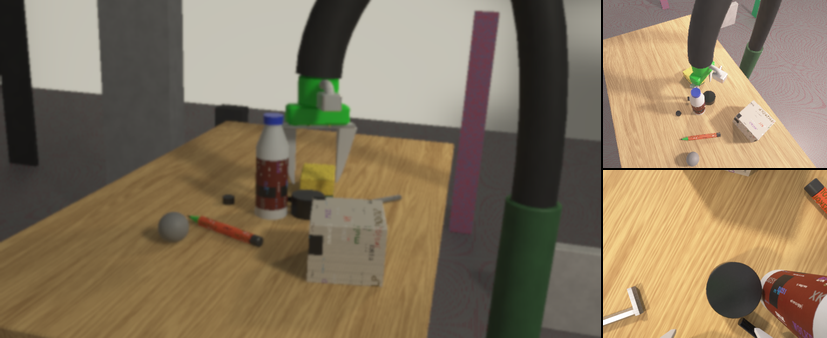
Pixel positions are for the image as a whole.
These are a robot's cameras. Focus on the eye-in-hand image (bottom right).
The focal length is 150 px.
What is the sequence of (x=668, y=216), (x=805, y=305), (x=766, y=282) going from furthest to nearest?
(x=668, y=216) > (x=766, y=282) > (x=805, y=305)

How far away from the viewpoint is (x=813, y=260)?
0.17 meters

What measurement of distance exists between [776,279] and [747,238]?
59mm

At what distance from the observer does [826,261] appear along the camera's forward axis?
17.3 centimetres

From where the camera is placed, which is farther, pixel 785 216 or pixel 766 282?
pixel 785 216

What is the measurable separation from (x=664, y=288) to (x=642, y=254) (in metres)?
0.05

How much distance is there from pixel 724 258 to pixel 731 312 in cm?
6.2

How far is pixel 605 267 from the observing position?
0.17 m

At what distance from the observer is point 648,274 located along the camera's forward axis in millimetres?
171

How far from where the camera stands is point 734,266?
5.48 inches

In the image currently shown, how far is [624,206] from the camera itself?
6.87 inches

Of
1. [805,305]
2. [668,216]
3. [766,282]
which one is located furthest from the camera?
[668,216]

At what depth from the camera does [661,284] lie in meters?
0.17

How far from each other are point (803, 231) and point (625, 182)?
8.72 inches

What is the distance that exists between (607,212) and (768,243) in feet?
0.64

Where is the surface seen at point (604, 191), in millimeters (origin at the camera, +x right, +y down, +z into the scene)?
(-133, -75, 175)

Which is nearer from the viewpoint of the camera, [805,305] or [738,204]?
[805,305]

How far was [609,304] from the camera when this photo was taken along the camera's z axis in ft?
0.56

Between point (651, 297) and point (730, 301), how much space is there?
9.5 cm

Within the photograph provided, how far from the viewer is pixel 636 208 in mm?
175

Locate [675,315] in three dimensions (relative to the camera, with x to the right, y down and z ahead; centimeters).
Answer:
(-4.6, 7.1, 16.9)

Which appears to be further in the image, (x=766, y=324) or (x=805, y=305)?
(x=766, y=324)

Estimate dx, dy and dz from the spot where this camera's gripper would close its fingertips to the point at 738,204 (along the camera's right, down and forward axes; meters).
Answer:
(0.028, -0.126, 0.047)

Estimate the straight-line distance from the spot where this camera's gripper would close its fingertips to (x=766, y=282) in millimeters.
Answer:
69

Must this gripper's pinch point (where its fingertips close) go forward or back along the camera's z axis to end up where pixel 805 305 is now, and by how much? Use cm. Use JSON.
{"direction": "back", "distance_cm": 4.3}

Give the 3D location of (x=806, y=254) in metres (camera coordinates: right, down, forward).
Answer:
(0.109, 0.001, 0.173)

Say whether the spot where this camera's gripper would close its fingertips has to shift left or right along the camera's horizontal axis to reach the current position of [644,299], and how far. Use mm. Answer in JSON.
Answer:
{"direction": "left", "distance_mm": 82}
